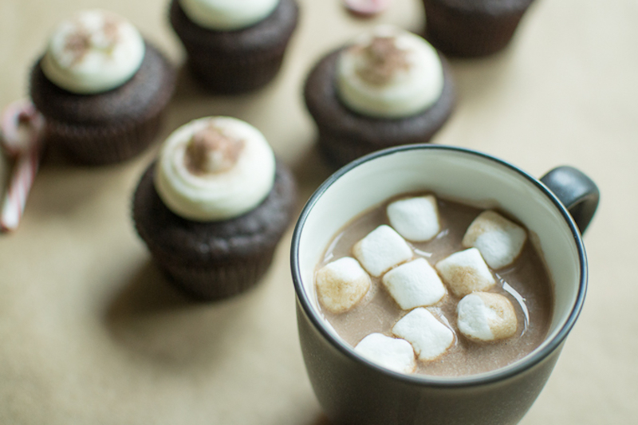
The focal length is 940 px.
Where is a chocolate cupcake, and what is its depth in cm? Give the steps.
Pixel: (214, 207)
Edges: (202, 298), (226, 118)
Size in pixels = sqrt((226 - 202)^2 + (298 - 118)^2) = 182 px
Actual size: about 6.9 cm
Distance = focal length * actual size / size in pixels = 940 * 6.9 / 182 = 35.6 cm
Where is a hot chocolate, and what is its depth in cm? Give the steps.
Pixel: (443, 245)
Edges: (321, 262), (549, 321)
Size in pixels = sqrt((549 - 321)^2 + (321 - 262)^2) = 236 px
Actual size: about 6.9 cm
Distance = focal length * actual size / size in pixels = 940 * 6.9 / 236 = 27.5 cm
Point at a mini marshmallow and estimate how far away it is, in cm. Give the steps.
Pixel: (495, 238)
Edges: (470, 225), (520, 252)
Size in pixels = sqrt((520 - 470)^2 + (252 - 225)^2) = 57 px
Actual size: about 1.7 cm
Distance = focal length * actual size / size in pixels = 940 * 1.7 / 57 = 28.0 cm
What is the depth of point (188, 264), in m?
0.357
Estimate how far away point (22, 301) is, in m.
0.372
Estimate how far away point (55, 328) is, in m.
0.366
